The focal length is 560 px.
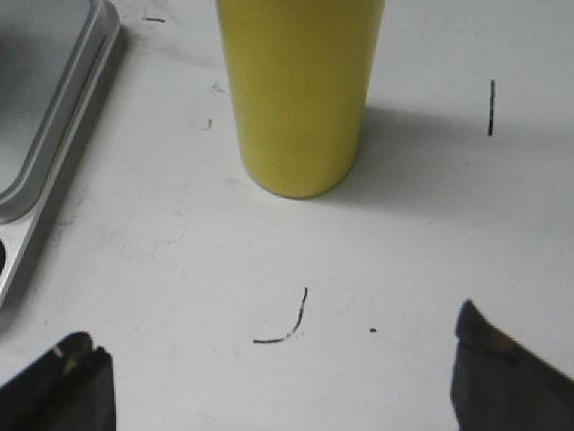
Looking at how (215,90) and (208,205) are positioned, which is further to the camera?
(215,90)

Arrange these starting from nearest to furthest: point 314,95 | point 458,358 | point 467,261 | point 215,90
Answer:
point 458,358, point 314,95, point 467,261, point 215,90

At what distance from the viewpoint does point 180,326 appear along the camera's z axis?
0.268 m

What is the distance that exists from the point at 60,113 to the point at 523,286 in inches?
9.58

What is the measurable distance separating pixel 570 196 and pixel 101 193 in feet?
0.800

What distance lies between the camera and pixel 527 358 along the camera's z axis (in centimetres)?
9.6

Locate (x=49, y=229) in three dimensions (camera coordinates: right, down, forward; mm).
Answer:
(-124, 7, 289)

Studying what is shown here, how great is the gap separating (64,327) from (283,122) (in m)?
0.144

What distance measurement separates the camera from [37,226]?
0.278 meters

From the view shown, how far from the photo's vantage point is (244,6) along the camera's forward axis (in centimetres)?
18.0

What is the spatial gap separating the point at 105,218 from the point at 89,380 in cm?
20.1

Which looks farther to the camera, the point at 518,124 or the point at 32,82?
the point at 518,124

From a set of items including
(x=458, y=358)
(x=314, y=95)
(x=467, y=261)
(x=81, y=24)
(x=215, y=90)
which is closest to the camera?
(x=458, y=358)

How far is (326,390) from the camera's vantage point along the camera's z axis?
254mm

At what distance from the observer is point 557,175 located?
0.985ft

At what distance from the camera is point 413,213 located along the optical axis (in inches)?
11.48

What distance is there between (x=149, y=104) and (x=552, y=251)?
0.229m

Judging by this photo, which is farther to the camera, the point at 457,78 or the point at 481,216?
the point at 457,78

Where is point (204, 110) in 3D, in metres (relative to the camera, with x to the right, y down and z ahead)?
(-0.048, -0.061, 0.321)

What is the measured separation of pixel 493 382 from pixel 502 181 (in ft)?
0.725

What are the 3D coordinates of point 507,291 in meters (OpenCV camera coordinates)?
(0.105, 0.036, 0.273)

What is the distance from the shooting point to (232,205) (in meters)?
0.295

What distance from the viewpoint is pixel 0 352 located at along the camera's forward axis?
0.861 ft
